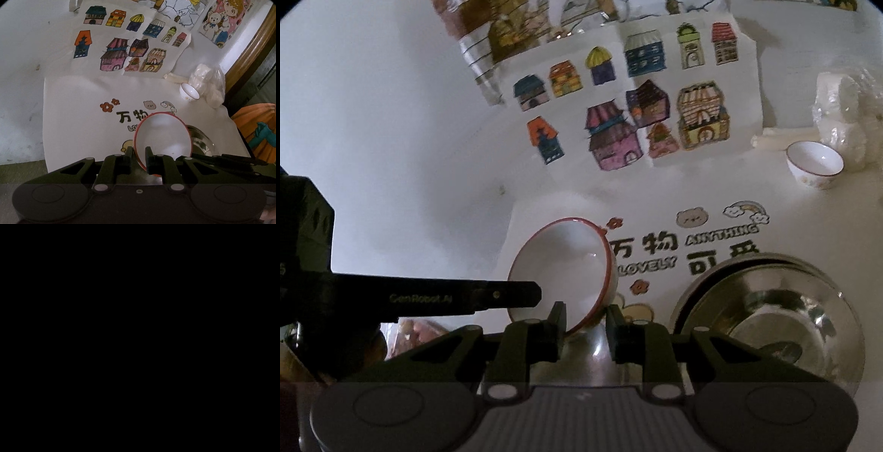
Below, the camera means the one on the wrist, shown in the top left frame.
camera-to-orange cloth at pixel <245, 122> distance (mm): 684
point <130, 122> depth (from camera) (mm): 302
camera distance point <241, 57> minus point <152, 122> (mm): 284
